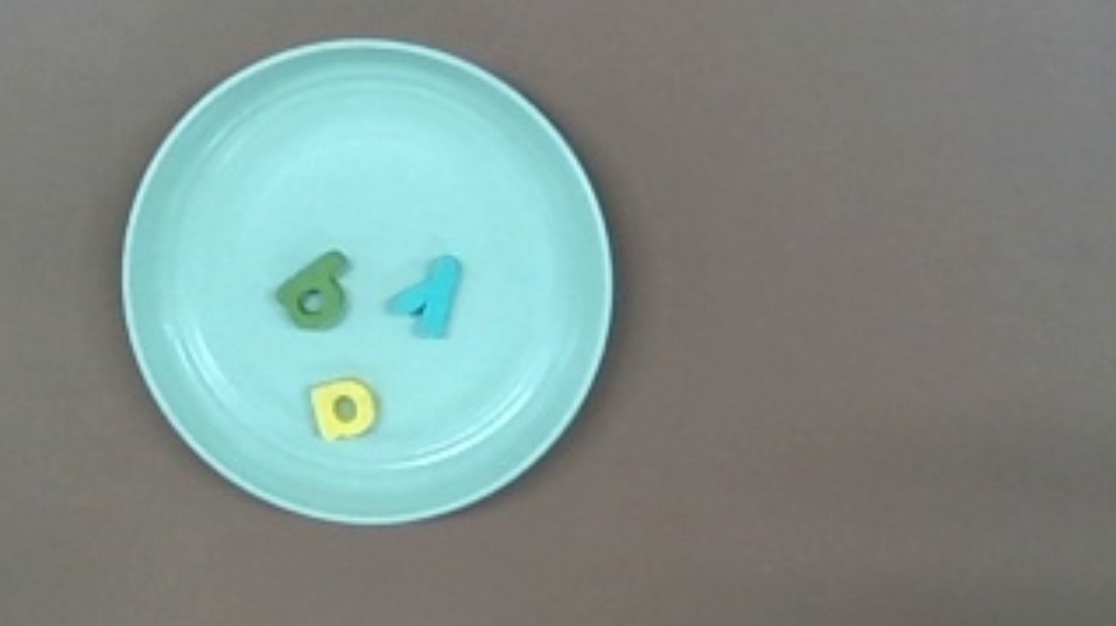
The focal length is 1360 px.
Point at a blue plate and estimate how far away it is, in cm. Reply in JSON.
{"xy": [390, 155], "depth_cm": 55.7}
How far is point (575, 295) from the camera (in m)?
0.56
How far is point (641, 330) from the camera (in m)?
0.57
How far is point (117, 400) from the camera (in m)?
0.59
